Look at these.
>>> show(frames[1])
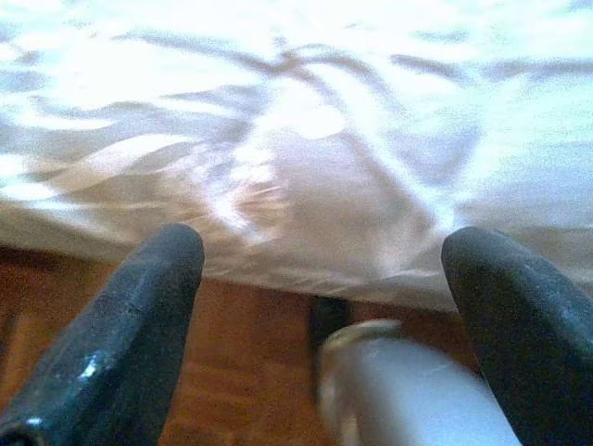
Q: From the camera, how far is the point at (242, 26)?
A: 229 millimetres
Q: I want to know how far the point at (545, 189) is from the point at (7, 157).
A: 332 millimetres
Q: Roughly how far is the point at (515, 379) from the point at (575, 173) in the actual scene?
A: 203 millimetres
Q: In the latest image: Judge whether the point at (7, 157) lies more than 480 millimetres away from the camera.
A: no
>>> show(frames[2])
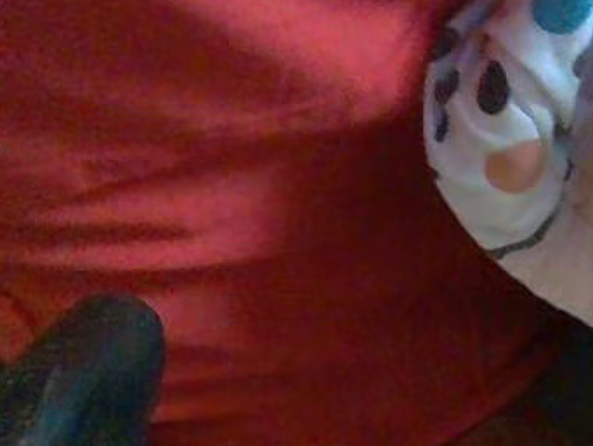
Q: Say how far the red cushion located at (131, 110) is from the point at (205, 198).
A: 63 millimetres
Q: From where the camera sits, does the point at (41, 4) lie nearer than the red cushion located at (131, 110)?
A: yes
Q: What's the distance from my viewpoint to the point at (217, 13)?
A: 188 millimetres
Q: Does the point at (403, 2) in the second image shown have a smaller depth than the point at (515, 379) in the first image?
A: no
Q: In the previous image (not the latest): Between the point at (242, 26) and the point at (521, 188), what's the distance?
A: 198 millimetres
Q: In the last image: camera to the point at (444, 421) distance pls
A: 559 millimetres
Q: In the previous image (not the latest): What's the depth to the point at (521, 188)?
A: 221 millimetres
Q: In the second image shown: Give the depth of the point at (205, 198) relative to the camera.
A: 261 millimetres
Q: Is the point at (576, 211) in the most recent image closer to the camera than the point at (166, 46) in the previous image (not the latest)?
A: no
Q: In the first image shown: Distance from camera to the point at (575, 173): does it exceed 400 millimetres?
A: no
